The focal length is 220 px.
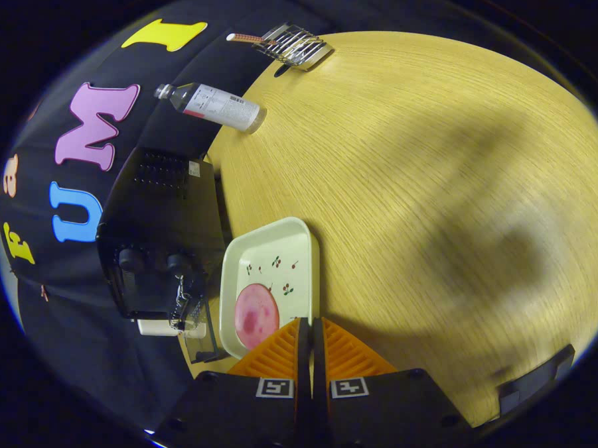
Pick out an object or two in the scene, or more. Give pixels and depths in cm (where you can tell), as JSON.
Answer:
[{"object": "wooden table", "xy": [444, 187], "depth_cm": 11.3}, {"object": "pale handle", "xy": [165, 329], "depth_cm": 55.7}, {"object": "black toaster oven", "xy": [162, 240], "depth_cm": 22.3}, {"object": "pale rectangular tray", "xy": [277, 253], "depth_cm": 21.3}, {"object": "clear plastic bottle", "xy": [214, 107]}, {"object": "metal wire rack", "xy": [292, 46]}]

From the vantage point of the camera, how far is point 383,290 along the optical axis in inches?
5.24

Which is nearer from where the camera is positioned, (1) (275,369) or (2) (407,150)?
(1) (275,369)

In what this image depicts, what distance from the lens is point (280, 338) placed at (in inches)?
4.31

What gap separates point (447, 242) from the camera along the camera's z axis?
107 mm

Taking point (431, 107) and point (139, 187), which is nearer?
point (431, 107)

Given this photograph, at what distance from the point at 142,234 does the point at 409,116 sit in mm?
301

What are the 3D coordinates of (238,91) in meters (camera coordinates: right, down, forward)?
(-0.193, -0.474, 0.536)

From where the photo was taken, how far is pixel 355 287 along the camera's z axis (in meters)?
0.15

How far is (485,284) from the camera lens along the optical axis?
84 millimetres

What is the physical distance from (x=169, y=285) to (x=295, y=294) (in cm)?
24.5

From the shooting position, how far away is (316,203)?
19.4cm

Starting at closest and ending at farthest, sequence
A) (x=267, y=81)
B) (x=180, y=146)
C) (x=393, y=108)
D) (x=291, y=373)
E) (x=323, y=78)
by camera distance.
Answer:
(x=291, y=373)
(x=393, y=108)
(x=323, y=78)
(x=267, y=81)
(x=180, y=146)

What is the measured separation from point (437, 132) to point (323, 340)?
0.17 meters

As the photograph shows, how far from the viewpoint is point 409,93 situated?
13.4cm

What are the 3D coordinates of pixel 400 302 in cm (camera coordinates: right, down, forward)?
(6.6, 5.8, 12.2)

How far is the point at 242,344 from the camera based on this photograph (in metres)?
0.20

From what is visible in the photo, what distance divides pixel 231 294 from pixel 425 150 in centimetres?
25.5
